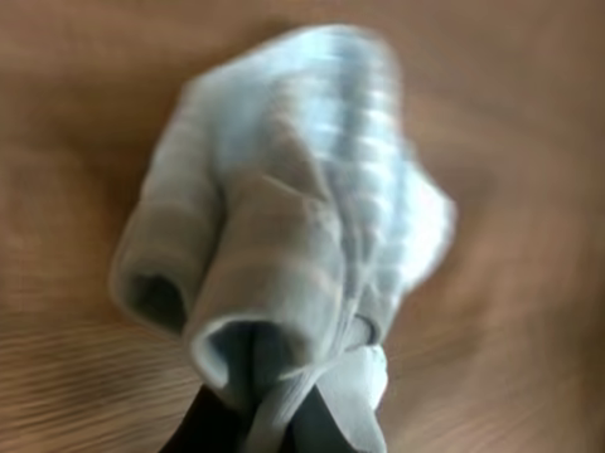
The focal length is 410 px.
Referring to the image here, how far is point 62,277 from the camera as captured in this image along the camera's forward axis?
0.120m

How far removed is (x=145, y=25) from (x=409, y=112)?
14.1 cm

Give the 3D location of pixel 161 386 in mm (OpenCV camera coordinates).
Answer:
(-53, 61, 150)

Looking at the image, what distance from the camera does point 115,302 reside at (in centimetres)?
13.0

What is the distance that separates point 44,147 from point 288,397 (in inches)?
3.82

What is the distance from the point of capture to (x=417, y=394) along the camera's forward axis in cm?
28.3

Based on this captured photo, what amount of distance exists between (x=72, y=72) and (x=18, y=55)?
1.4 cm

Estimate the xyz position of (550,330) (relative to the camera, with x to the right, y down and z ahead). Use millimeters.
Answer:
(254, 107, 445)

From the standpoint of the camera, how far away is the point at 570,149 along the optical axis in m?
0.380

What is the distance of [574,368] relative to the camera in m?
0.537

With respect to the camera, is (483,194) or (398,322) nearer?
(398,322)

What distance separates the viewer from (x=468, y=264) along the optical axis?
0.965ft

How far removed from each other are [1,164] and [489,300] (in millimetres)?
327

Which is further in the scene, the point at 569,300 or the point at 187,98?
the point at 569,300

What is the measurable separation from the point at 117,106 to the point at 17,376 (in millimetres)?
89

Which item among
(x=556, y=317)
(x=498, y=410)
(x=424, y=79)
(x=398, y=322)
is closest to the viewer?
(x=424, y=79)

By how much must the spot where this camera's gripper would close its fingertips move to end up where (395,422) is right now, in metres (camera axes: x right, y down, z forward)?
(0.069, 0.093, 0.175)

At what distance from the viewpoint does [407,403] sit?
0.277 metres

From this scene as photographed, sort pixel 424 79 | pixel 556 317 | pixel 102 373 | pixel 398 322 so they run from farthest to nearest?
pixel 556 317 → pixel 398 322 → pixel 424 79 → pixel 102 373

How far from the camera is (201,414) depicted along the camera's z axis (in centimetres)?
6.4

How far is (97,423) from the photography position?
136 millimetres

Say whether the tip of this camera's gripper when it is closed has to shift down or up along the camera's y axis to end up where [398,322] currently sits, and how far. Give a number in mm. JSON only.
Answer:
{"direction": "down", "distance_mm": 23}

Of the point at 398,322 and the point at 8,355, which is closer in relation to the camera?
the point at 8,355

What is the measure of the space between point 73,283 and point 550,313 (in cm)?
45.2

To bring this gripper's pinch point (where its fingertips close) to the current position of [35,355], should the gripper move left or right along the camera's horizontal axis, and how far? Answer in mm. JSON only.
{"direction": "left", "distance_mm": 72}

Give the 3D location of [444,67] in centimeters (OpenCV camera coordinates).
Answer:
(7.7, -8.7, 23.2)

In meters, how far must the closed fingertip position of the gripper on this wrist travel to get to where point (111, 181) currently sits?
0.076
